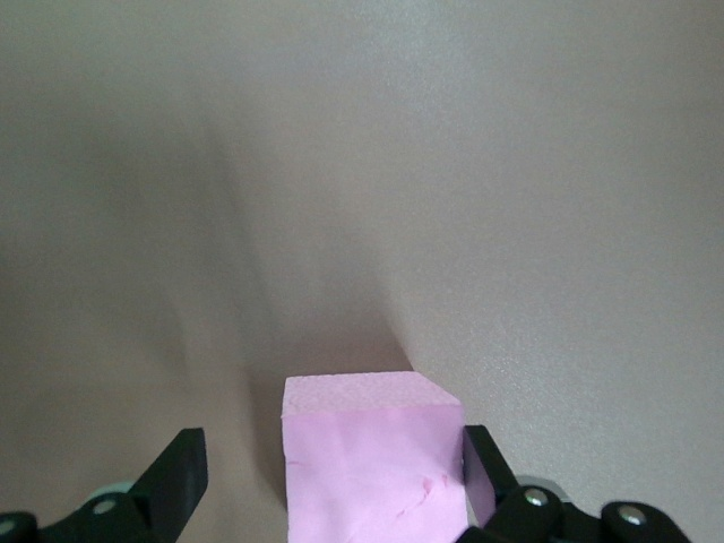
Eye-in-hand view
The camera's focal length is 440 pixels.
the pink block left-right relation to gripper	right
